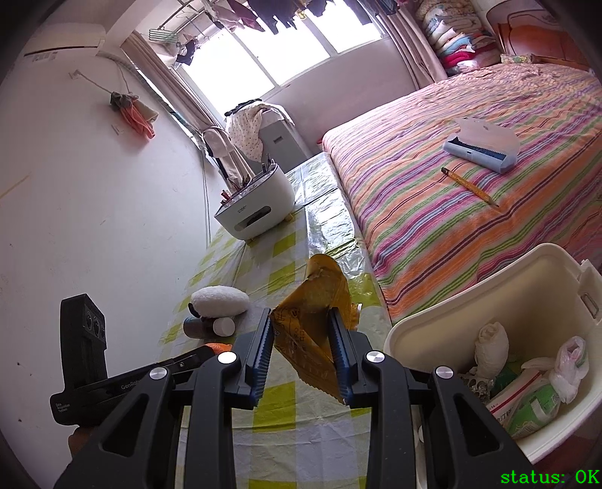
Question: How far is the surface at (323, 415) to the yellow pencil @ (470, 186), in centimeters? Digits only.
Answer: 33.9

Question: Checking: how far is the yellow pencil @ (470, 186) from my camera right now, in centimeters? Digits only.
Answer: 25.4

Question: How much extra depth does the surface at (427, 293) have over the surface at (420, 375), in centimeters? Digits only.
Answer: 16.8

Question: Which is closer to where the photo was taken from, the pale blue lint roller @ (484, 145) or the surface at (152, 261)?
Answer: pale blue lint roller @ (484, 145)

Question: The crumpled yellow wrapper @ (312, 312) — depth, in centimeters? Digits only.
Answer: 12.0

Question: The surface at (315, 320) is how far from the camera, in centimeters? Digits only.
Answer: 11.9

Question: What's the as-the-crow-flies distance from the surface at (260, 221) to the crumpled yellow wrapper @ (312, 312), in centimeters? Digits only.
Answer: 46.9

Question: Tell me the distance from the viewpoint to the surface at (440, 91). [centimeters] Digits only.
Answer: 77.3

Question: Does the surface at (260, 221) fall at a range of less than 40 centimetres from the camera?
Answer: no

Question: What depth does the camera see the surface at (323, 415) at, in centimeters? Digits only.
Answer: 17.4

